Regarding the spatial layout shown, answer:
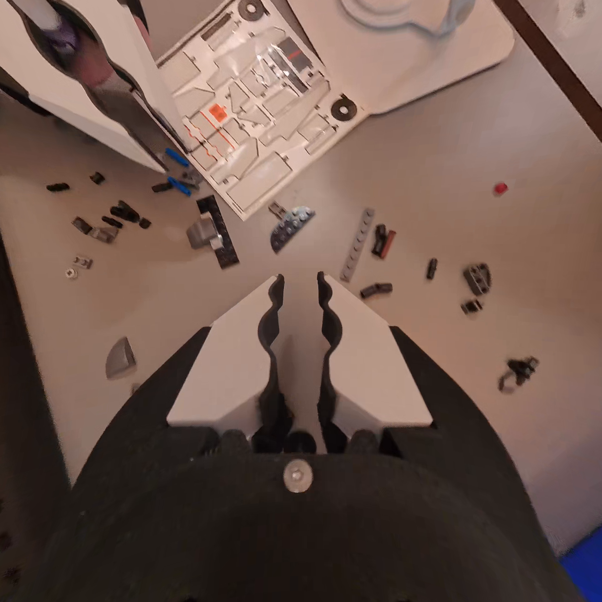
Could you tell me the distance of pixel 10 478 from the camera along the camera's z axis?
16.9 centimetres

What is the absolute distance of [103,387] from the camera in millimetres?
197

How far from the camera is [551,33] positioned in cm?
23.4

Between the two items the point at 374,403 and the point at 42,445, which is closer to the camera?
the point at 374,403

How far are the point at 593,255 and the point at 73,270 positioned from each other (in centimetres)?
42.1

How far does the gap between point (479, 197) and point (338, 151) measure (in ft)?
0.411

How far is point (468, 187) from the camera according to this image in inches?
8.41

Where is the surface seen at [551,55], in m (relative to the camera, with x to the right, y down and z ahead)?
(0.229, -0.224, 0.230)

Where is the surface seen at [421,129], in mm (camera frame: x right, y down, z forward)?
(107, -152, 223)

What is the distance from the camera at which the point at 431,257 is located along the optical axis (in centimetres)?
20.5

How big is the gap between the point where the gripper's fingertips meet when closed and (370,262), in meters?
0.080

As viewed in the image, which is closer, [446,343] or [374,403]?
[374,403]

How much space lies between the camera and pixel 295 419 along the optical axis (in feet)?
0.620

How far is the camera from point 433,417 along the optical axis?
0.211 feet

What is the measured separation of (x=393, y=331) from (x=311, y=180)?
6.85 inches

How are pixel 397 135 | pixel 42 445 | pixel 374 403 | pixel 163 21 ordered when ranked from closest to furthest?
1. pixel 374 403
2. pixel 42 445
3. pixel 397 135
4. pixel 163 21

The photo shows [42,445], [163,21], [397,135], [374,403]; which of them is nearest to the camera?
[374,403]

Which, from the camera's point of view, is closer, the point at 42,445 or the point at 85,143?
the point at 42,445

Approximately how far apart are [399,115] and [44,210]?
0.326 metres

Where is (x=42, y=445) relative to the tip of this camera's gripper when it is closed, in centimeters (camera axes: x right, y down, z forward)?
(-18.7, 11.9, 3.0)

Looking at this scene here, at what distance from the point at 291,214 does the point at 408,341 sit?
6.28 inches

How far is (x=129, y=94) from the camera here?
0.779ft

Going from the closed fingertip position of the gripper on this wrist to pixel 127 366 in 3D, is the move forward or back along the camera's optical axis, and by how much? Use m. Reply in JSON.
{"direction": "forward", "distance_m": 0.040}

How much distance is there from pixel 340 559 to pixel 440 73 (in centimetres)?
33.1

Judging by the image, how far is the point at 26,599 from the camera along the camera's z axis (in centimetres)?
3.8

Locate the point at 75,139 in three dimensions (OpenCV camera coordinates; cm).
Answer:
(-20.7, -14.9, 23.2)

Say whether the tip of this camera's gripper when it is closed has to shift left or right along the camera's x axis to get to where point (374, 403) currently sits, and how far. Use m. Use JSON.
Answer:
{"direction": "right", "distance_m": 0.019}
